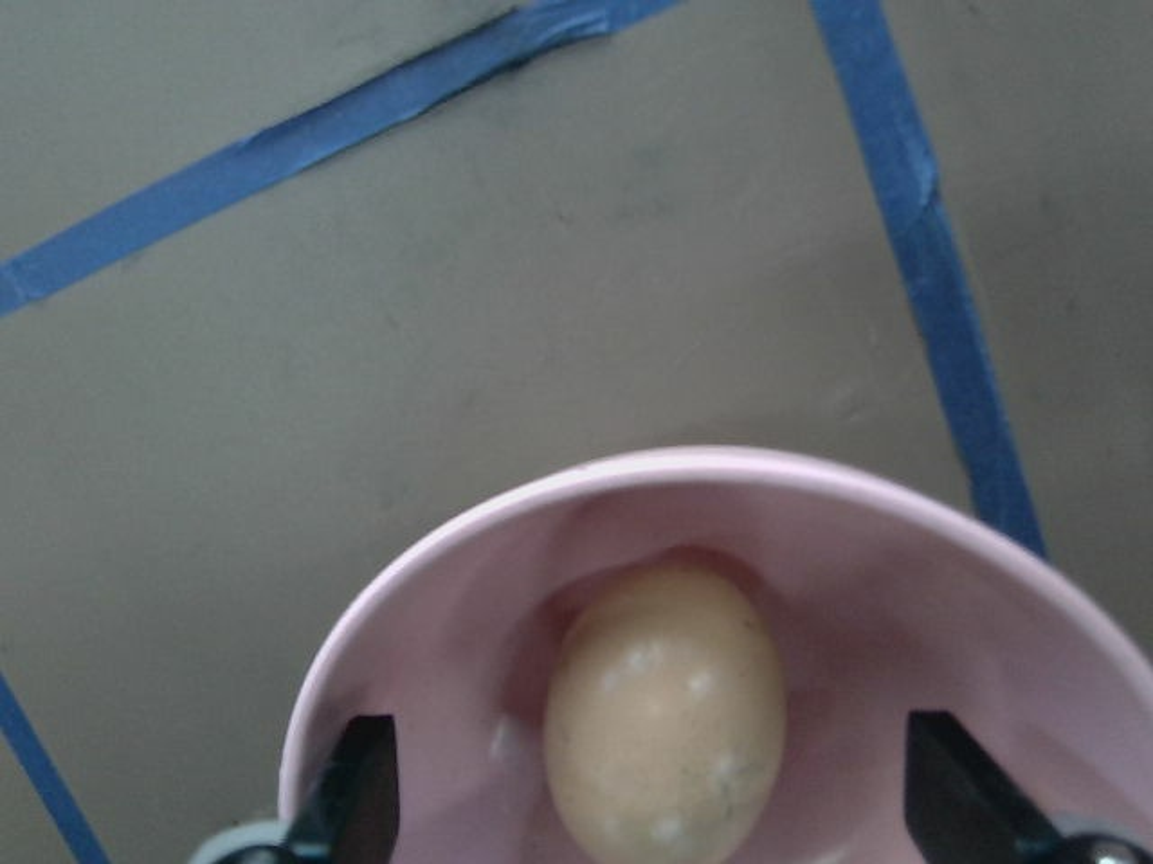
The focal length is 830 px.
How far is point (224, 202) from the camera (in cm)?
16.7
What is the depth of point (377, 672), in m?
0.15
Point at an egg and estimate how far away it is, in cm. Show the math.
Location: (667, 688)
Edges: (546, 713), (784, 713)
Span in pixels = 784 - 546 = 238 px
Real span ≈ 4.1 cm
Distance = focal length * real span / span in pixels = 830 * 4.1 / 238 = 14.3 cm
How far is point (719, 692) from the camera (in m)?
0.14
